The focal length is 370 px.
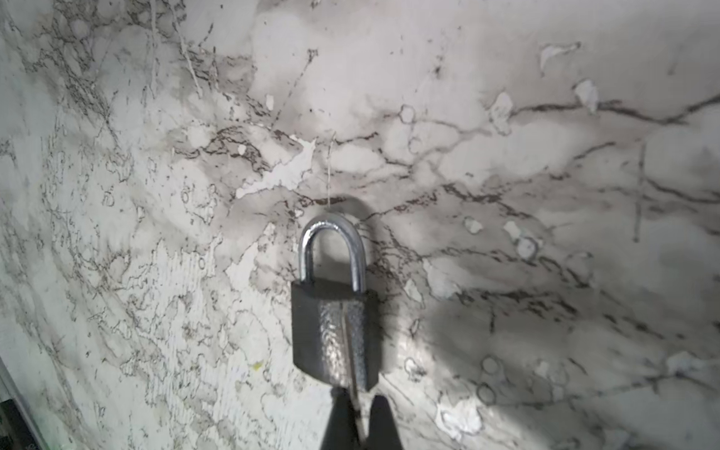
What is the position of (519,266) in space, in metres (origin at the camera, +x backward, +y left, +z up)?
(-0.095, -0.041, -0.010)

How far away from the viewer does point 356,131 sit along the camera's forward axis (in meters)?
0.12

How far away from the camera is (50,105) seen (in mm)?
268

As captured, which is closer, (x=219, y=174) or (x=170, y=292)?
(x=219, y=174)

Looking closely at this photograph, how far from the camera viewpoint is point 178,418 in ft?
0.68

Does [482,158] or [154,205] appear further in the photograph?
[154,205]

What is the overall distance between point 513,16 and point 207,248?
0.15 metres

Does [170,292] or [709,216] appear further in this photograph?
[170,292]

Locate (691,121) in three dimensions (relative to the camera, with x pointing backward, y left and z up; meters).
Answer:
(-0.072, -0.066, 0.020)

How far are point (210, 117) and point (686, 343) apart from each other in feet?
0.56

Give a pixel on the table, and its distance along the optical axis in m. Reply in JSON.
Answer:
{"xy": [601, 29], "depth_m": 0.079}

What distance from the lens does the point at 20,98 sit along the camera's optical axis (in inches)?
11.99

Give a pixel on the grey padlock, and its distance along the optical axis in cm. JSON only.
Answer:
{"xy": [334, 330], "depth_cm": 11.6}

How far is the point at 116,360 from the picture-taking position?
24.6 centimetres

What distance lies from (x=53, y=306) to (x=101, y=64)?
0.20 metres

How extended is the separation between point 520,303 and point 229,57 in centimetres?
13.7

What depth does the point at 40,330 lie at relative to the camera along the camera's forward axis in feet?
1.09

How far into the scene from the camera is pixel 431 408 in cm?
11.6

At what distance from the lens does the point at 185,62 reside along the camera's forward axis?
16.8 centimetres
